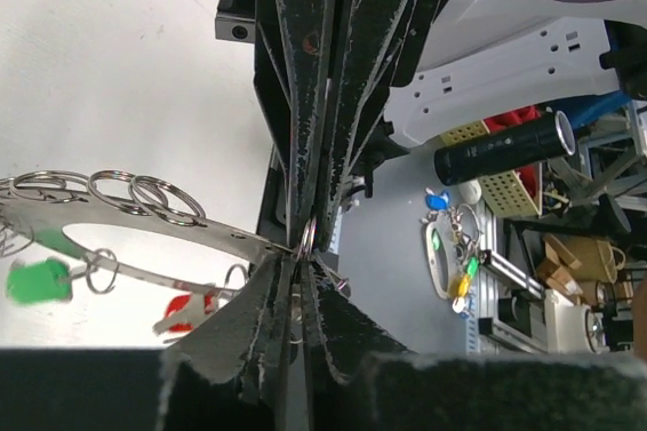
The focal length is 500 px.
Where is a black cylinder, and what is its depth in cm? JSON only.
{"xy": [534, 141], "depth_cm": 74.5}
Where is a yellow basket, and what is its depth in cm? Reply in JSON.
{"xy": [510, 202], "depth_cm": 96.3}
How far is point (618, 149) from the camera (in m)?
3.251
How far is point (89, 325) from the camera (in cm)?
38.6
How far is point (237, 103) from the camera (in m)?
0.549
